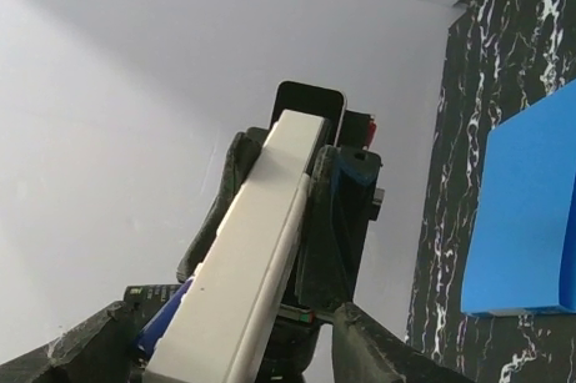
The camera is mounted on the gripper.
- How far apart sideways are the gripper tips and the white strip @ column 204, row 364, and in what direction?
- left by 5 mm
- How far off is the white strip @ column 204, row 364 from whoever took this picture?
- 122 mm
